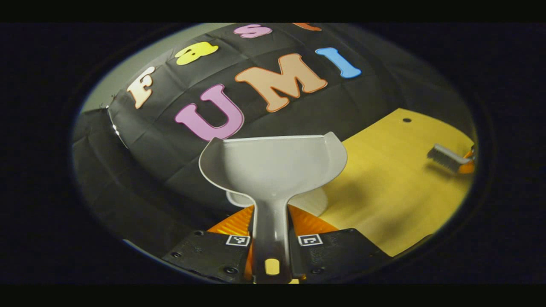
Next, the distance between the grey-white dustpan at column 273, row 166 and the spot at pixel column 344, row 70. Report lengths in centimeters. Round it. 63 centimeters
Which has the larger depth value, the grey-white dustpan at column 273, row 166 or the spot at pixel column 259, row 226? the grey-white dustpan at column 273, row 166
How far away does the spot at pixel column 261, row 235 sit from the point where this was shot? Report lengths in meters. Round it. 0.09 meters
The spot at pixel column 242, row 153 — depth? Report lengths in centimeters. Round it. 20 centimeters
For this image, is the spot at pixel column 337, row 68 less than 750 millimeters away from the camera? yes
